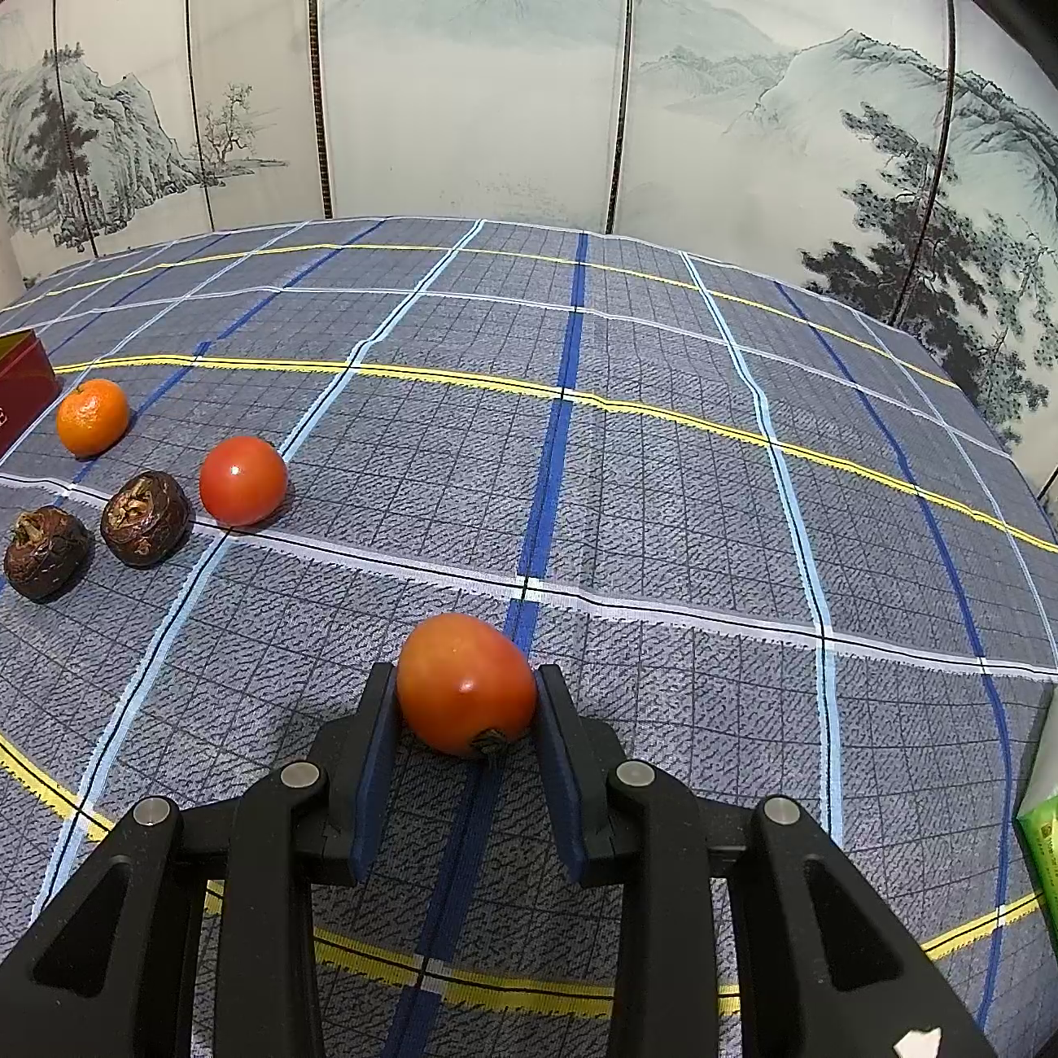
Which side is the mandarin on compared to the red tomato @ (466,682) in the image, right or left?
left

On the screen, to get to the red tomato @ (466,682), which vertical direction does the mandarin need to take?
down

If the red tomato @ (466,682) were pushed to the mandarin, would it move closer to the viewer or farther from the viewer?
farther

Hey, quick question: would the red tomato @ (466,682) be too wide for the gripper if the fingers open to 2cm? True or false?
true

